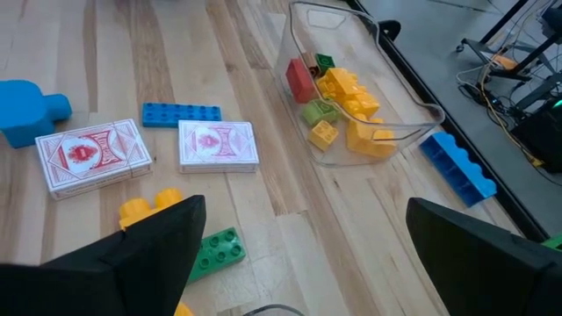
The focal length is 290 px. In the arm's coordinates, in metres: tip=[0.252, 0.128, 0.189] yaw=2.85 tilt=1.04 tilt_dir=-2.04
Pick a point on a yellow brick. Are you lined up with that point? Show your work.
Yellow brick: at (322, 134)
Spot straight below the gripper: (229, 307)
Gap right in the picture ≈ 0.099 m
Gap up in the picture ≈ 0.216 m
Picture right, in the arm's axes = (cos(yaw), sin(yaw)) = (cos(2.85), sin(2.85)) = (-0.958, 0.287)
Picture up, in the arm's axes = (-sin(yaw), cos(yaw)) = (-0.287, -0.958)
Move = gap right · picture right + gap up · picture up = 0.099 · (-0.958, 0.287) + 0.216 · (-0.287, -0.958) = (-0.157, -0.179) m
Target = tip + move = (0.252, 0.128) + (-0.157, -0.179) = (0.095, -0.051) m
Length of the move = √((-0.157)² + (-0.179)²) = 0.238 m
Lined up (within 0.02 m)? 0.238 ≥ 0.02, so no
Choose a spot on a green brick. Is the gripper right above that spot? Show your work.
Green brick: at (221, 253)
Spot straight below the gripper: (229, 307)
Gap right in the picture ≈ -0.016 m
Gap up in the picture ≈ 0.043 m
Picture right, in the arm's axes = (cos(yaw), sin(yaw)) = (cos(2.85), sin(2.85)) = (-0.958, 0.287)
Picture up, in the arm's axes = (-sin(yaw), cos(yaw)) = (-0.287, -0.958)
Move = gap right · picture right + gap up · picture up = -0.016 · (-0.958, 0.287) + 0.043 · (-0.287, -0.958) = (0.003, -0.046) m
Target = tip + move = (0.252, 0.128) + (0.003, -0.046) = (0.255, 0.082) m
Length of the move = √(0.003² + (-0.046)²) = 0.046 m
Lined up (within 0.02 m)? 0.046 ≥ 0.02, so no
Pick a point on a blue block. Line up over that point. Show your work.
Blue block: at (475, 189)
Spot straight below the gripper: (229, 307)
Gap right in the picture ≈ 0.355 m
Gap up in the picture ≈ 0.180 m
Picture right, in the arm's axes = (cos(yaw), sin(yaw)) = (cos(2.85), sin(2.85)) = (-0.958, 0.287)
Picture up, in the arm's axes = (-sin(yaw), cos(yaw)) = (-0.287, -0.958)
Move = gap right · picture right + gap up · picture up = 0.355 · (-0.958, 0.287) + 0.180 · (-0.287, -0.958) = (-0.392, -0.071) m
Target = tip + move = (0.252, 0.128) + (-0.392, -0.071) = (-0.140, 0.057) m
Length of the move = √((-0.392)² + (-0.071)²) = 0.398 m
Already lined up (within 0.02 m)? 0.398 ≥ 0.02, so no
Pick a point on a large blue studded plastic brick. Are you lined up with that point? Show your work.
Large blue studded plastic brick: at (162, 114)
Spot straight below the gripper: (229, 307)
Gap right in the picture ≈ -0.110 m
Gap up in the picture ≈ 0.208 m
Picture right, in the arm's axes = (cos(yaw), sin(yaw)) = (cos(2.85), sin(2.85)) = (-0.958, 0.287)
Picture up, in the arm's axes = (-sin(yaw), cos(yaw)) = (-0.287, -0.958)
Move = gap right · picture right + gap up · picture up = -0.110 · (-0.958, 0.287) + 0.208 · (-0.287, -0.958) = (0.046, -0.231) m
Target = tip + move = (0.252, 0.128) + (0.046, -0.231) = (0.298, -0.103) m
Length of the move = √(0.046² + (-0.231)²) = 0.236 m
Lined up (within 0.02 m)? 0.236 ≥ 0.02, so no
